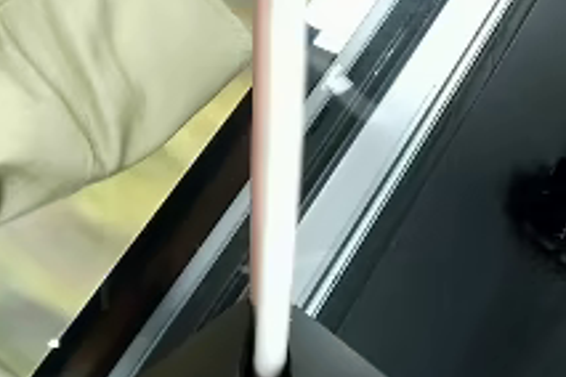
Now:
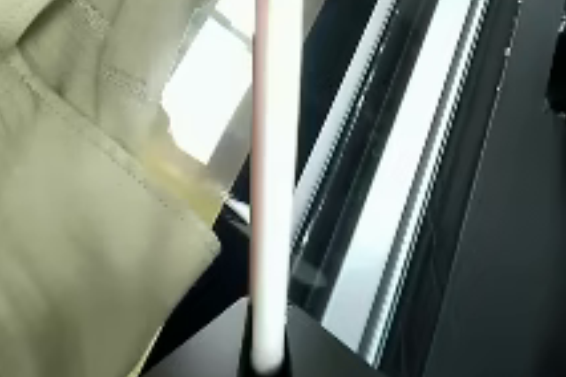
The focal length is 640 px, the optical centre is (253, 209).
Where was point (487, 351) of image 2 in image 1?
[521, 122]
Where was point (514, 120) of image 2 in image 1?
out of view
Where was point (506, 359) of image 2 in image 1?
[537, 132]
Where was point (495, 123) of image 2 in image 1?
out of view
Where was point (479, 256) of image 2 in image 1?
[530, 48]
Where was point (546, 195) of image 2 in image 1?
out of view
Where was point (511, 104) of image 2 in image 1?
out of view
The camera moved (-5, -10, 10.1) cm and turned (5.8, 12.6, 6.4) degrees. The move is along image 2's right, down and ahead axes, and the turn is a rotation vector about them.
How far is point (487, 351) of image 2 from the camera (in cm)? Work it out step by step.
In image 1: (521, 122)
Lens distortion: small
With the camera's turn undone = (521, 122) rotated by (-5.8, -12.6, -6.4) degrees = (359, 171)
Disparity in y = 171 - 351 = -180 px
Pixels from centre = 171 - 209 = -38 px
Depth = (focal length * move down - pixels from centre * move ahead) / disparity = (640 * (-10) - (-38) * 10.1) / (-180) = (-6400 - (-383.8)) / (-180) = -6016.2 / (-180) = 33.4 cm
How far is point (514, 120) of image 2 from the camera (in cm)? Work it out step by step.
In image 1: out of view, so can't triangulate
Depth ≈ 39.3 cm
